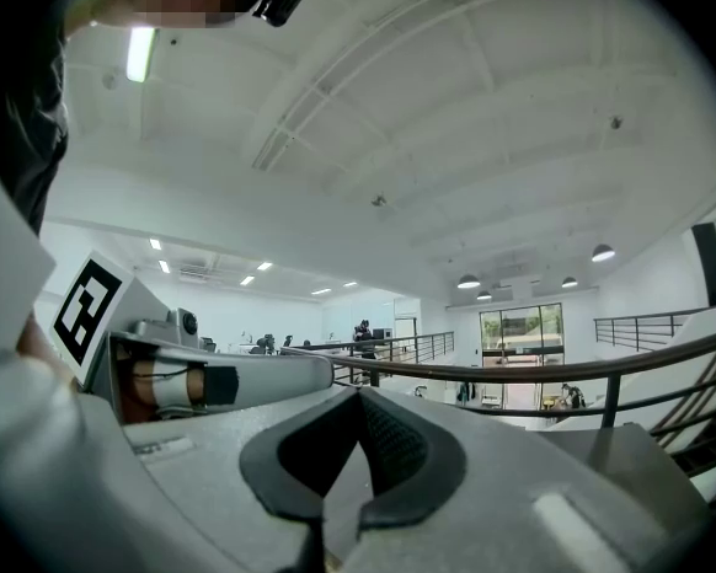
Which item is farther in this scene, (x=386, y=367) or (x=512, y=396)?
(x=512, y=396)

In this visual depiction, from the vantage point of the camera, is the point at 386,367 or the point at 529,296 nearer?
the point at 386,367

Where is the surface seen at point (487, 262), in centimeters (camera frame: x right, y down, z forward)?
(432.4, -83.0, 541.5)

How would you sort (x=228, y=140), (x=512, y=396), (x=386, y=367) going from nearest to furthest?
(x=386, y=367), (x=228, y=140), (x=512, y=396)

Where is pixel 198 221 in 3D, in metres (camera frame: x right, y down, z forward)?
(-1.894, -0.782, 1.761)

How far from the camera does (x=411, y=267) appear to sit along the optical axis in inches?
191.42

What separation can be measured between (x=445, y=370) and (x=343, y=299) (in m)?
5.38

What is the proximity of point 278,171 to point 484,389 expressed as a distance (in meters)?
8.69

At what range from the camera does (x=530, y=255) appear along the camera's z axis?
4.49m

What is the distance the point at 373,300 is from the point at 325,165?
13.623ft

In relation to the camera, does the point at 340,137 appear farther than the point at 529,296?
No

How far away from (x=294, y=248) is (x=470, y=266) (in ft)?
18.55

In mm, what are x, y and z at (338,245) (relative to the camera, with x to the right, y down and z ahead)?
(-337, -729, 3224)

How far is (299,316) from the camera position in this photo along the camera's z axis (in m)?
6.50

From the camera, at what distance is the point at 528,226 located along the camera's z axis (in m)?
3.61

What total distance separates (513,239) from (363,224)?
4204 mm

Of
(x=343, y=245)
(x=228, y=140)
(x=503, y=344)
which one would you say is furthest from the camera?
(x=503, y=344)

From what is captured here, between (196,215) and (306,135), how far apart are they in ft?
5.57

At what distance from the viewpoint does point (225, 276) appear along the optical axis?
5.24m

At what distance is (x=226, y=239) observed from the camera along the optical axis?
6.586 ft

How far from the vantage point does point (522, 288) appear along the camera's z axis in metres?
5.23

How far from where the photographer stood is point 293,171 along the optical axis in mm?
2557

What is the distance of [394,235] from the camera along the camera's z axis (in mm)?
4328
